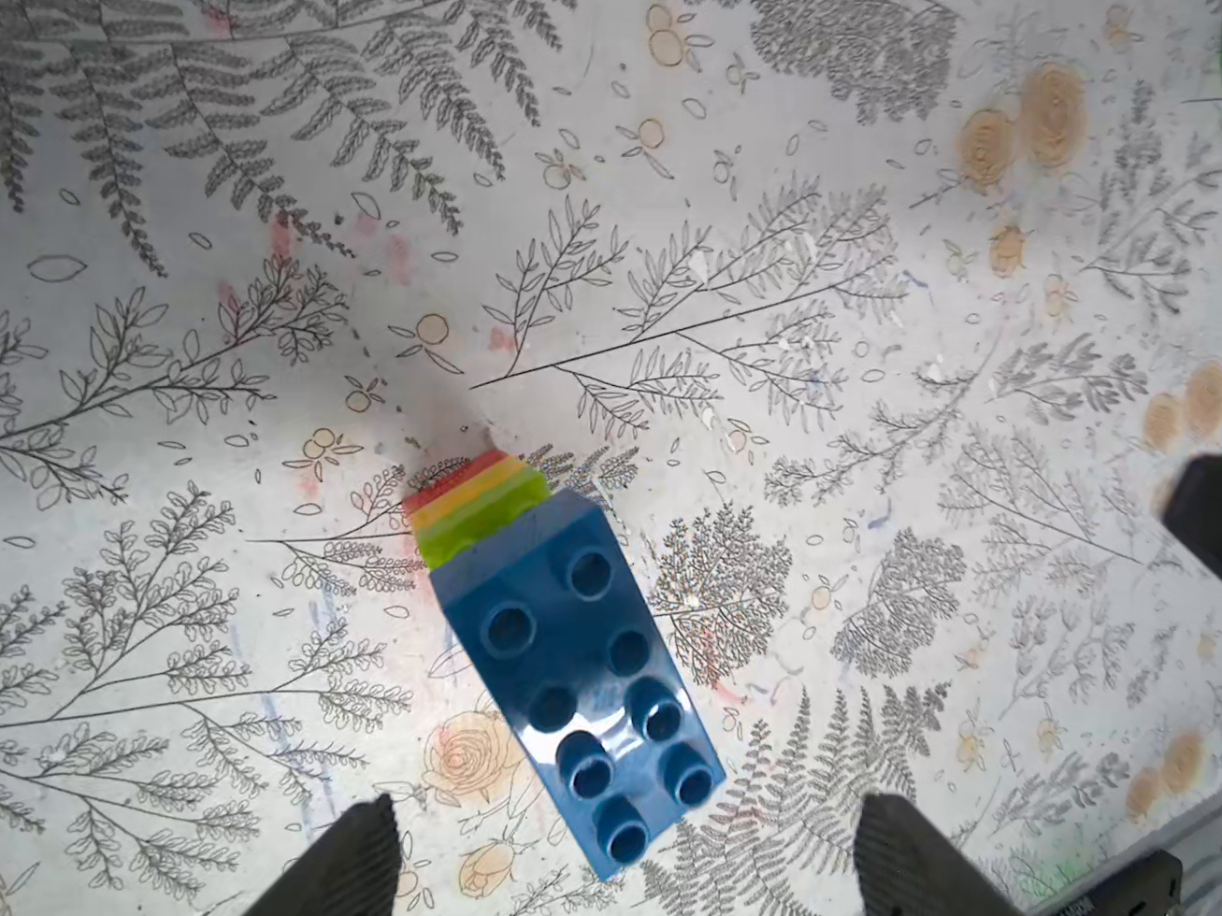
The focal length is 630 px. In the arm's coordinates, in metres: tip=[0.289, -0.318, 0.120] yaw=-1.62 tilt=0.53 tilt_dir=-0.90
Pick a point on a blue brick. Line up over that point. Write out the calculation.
Blue brick: pixel (540, 597)
Where the gripper would land: (579, 764)
Offset right in the image ≈ -0.005 m
Offset up in the image ≈ 0.028 m
Image right, in the arm's axes = (cos(yaw), sin(yaw)) = (cos(-1.62), sin(-1.62)) = (-0.049, -0.999)
Image up, in the arm's axes = (-sin(yaw), cos(yaw)) = (0.999, -0.049)
Move = offset right * image right + offset up * image up = -0.005 * (-0.049, -0.999) + 0.028 * (0.999, -0.049) = (0.028, 0.004) m
New position = tip + move = (0.289, -0.318) + (0.028, 0.004) = (0.317, -0.314) m
Length of the move = sqrt(0.028^2 + 0.004^2) = 0.028 m
Already lined up (within 0.02 m)? 0.028 >= 0.02, so no
